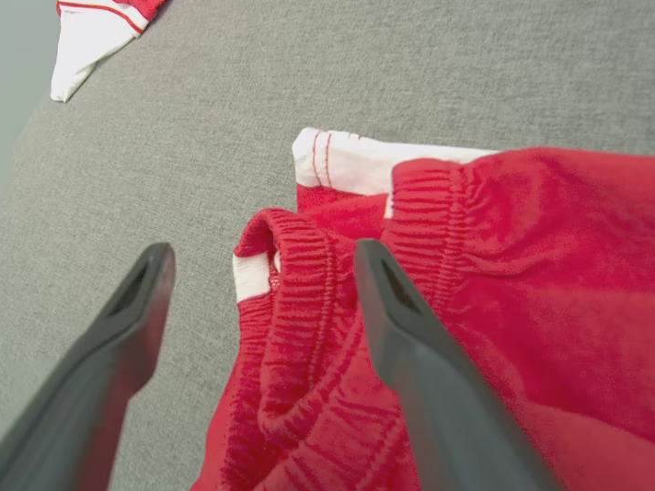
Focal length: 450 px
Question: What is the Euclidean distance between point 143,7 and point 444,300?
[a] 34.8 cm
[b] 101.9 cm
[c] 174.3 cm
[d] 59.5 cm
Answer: a

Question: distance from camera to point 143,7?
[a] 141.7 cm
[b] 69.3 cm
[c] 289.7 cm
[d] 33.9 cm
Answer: d

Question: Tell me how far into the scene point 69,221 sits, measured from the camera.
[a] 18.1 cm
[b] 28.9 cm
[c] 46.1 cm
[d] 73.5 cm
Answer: b

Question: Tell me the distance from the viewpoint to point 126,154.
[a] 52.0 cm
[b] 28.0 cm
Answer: b

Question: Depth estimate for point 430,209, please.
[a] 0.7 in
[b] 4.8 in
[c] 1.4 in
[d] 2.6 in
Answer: b

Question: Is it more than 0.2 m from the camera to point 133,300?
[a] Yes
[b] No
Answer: b

